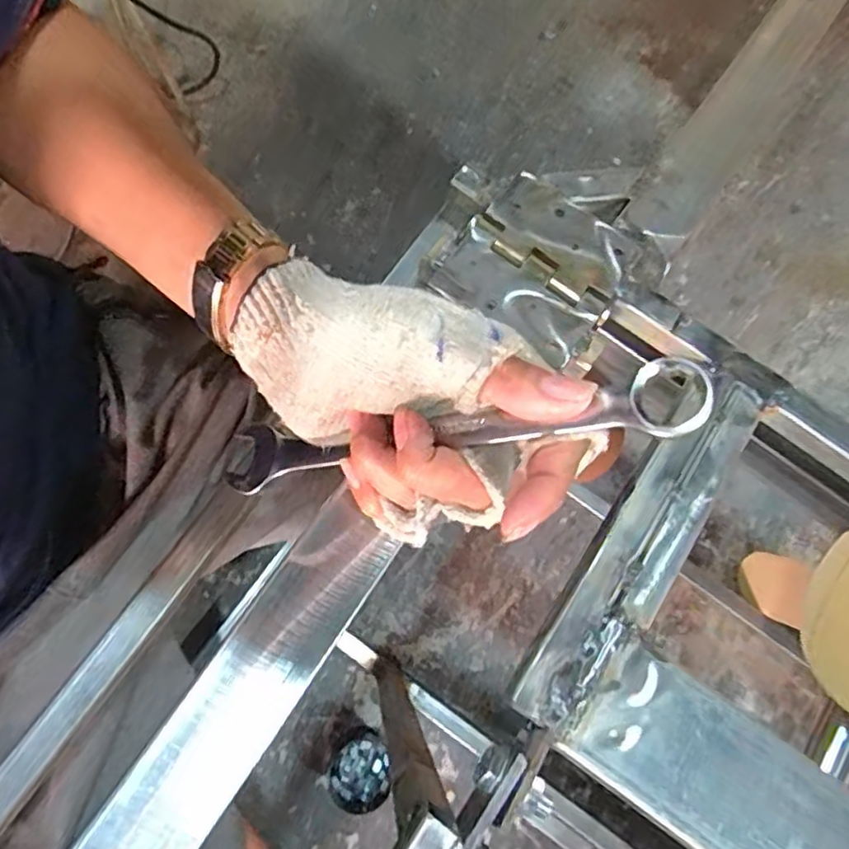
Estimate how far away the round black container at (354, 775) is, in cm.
64.2
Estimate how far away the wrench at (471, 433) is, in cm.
25.5
